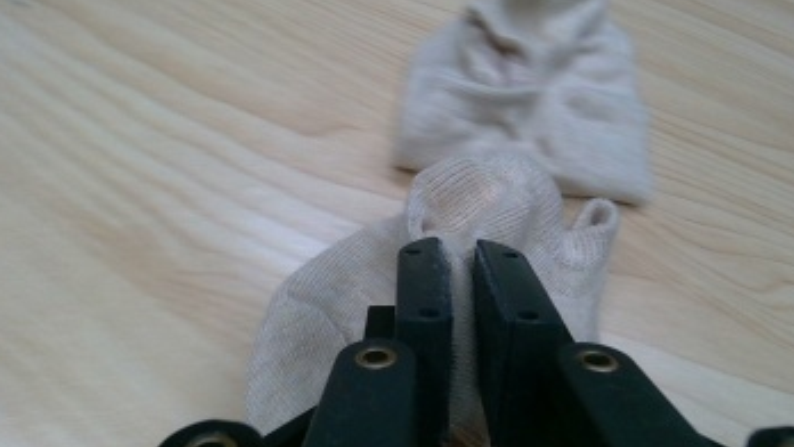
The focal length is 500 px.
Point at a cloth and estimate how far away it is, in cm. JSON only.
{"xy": [523, 74], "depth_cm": 16.6}
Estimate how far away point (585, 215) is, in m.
0.150
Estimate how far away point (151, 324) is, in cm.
13.0
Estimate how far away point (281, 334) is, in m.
0.100
